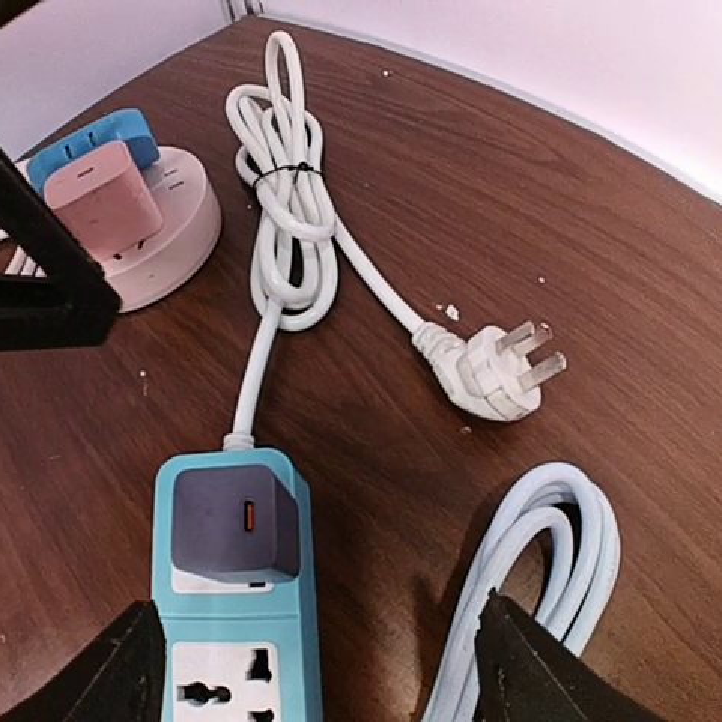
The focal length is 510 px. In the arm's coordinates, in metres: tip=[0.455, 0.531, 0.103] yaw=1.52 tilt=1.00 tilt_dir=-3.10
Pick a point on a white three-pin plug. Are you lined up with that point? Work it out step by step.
White three-pin plug: pixel (492, 361)
Spot straight below the gripper: (356, 639)
Offset right in the image ≈ 0.055 m
Offset up in the image ≈ 0.086 m
Image right, in the arm's axes = (cos(yaw), sin(yaw)) = (cos(1.52), sin(1.52)) = (0.051, 0.999)
Image up, in the arm's axes = (-sin(yaw), cos(yaw)) = (-0.999, 0.051)
Move = offset right × image right + offset up × image up = 0.055 × (0.051, 0.999) + 0.086 × (-0.999, 0.051) = (-0.083, 0.059) m
New position = tip + move = (0.455, 0.531) + (-0.083, 0.059) = (0.372, 0.590) m
Distance to move = √((-0.083)² + 0.059²) = 0.102 m
Lined up (within 0.02 m)? 0.102 ≥ 0.02, so no
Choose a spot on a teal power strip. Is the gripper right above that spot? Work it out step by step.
Teal power strip: pixel (289, 649)
Spot straight below the gripper: (356, 639)
Offset right in the image ≈ -0.017 m
Offset up in the image ≈ -0.003 m
Image right, in the arm's axes = (cos(yaw), sin(yaw)) = (cos(1.52), sin(1.52)) = (0.051, 0.999)
Image up, in the arm's axes = (-sin(yaw), cos(yaw)) = (-0.999, 0.051)
Move = offset right × image right + offset up × image up = -0.017 × (0.051, 0.999) + (-0.003) × (-0.999, 0.051) = (0.002, -0.017) m
New position = tip + move = (0.455, 0.531) + (0.002, -0.017) = (0.457, 0.514) m
Distance to move = √(0.002² + (-0.017)²) = 0.017 m
Lined up (within 0.02 m)? 0.017 < 0.02, so yes
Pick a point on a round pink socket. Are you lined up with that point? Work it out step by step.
Round pink socket: pixel (155, 223)
Spot straight below the gripper: (356, 639)
Offset right in the image ≈ -0.080 m
Offset up in the image ≈ 0.173 m
Image right, in the arm's axes = (cos(yaw), sin(yaw)) = (cos(1.52), sin(1.52)) = (0.051, 0.999)
Image up, in the arm's axes = (-sin(yaw), cos(yaw)) = (-0.999, 0.051)
Move = offset right × image right + offset up × image up = -0.080 × (0.051, 0.999) + 0.173 × (-0.999, 0.051) = (-0.177, -0.071) m
New position = tip + move = (0.455, 0.531) + (-0.177, -0.071) = (0.278, 0.460) m
Distance to move = √((-0.177)² + (-0.071)²) = 0.191 m
Lined up (within 0.02 m)? 0.191 ≥ 0.02, so no
